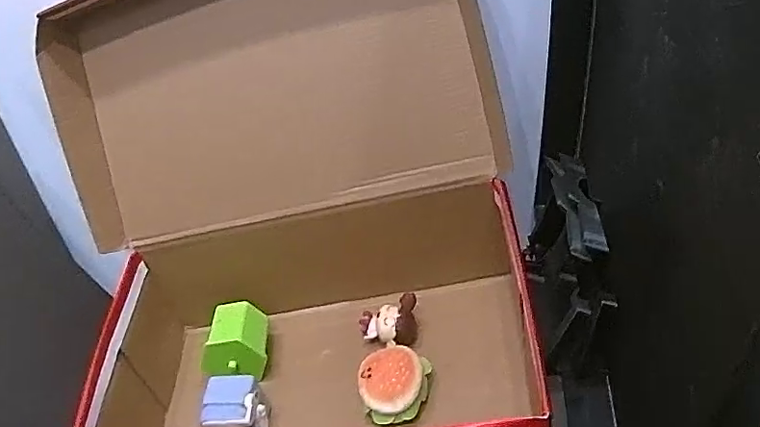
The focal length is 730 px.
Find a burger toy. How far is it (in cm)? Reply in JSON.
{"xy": [393, 386], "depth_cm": 51.9}
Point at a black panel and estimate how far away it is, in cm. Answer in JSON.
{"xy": [754, 100], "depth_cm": 26.4}
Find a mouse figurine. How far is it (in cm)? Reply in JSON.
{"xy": [386, 321], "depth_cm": 56.6}
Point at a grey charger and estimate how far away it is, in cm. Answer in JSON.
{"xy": [232, 408], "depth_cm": 53.7}
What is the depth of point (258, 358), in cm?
58.6
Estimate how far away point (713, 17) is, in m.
0.296
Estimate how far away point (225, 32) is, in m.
0.543
